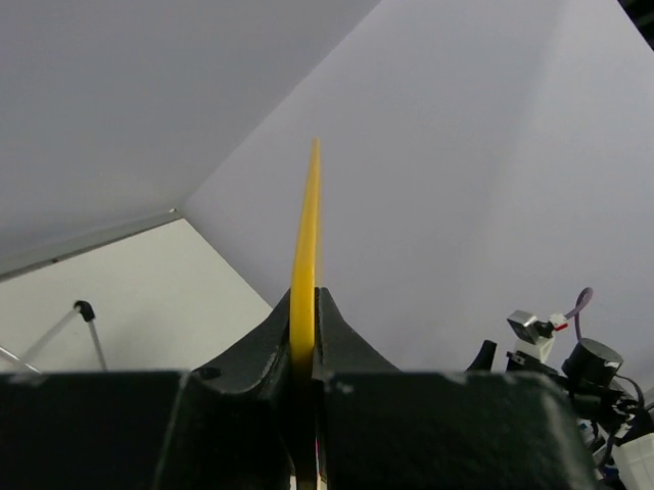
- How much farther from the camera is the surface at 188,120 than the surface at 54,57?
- 0.284 m
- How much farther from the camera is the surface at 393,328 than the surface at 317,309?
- 0.833 m
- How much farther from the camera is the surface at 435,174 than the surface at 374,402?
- 0.827 m
